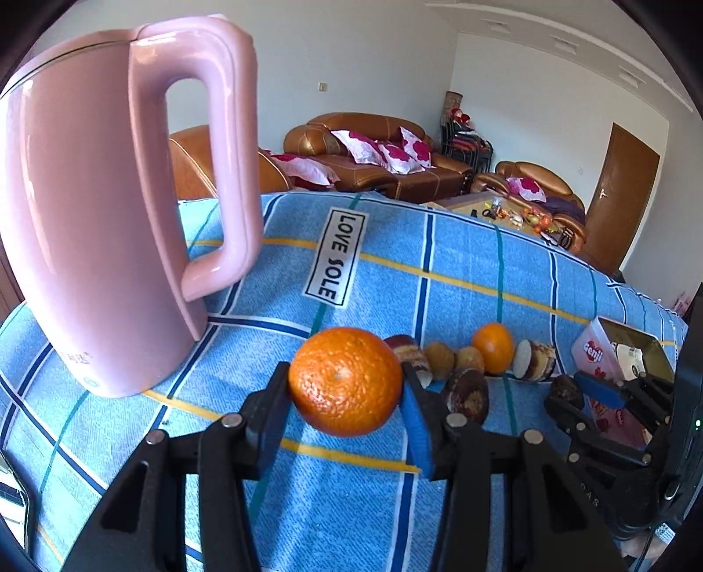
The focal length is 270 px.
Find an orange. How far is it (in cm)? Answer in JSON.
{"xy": [345, 376], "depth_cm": 9.4}
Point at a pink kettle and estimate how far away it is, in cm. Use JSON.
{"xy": [135, 279], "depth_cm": 11.5}
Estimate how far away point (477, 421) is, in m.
0.138
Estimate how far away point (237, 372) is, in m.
0.165
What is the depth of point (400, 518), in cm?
10.6
